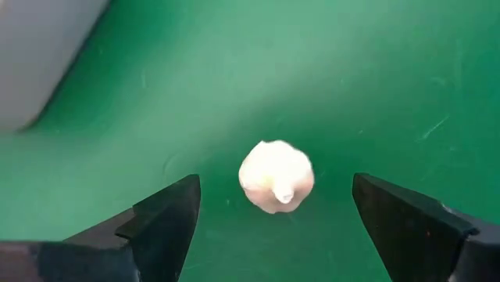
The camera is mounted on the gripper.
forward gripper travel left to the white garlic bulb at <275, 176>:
0.012 meters
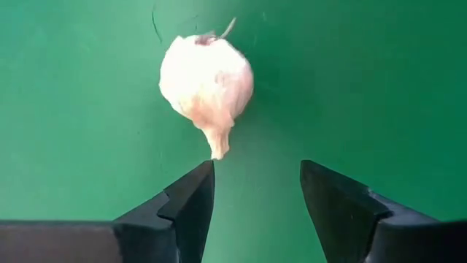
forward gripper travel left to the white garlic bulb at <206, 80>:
0.014 meters
